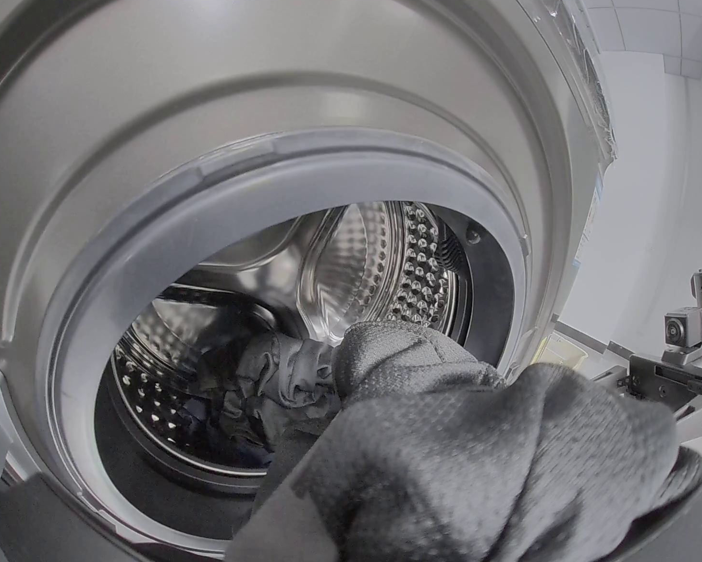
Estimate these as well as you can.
measured distance the surface at (330,256) to the surface at (335,53): 38.1 cm.
farther object (the surface at (330,256) | the surface at (526,242)): The surface at (330,256).
closer one (the surface at (335,53), the surface at (536,252)): The surface at (335,53).
the surface at (290,376) z distance from camera: 28.8 cm.
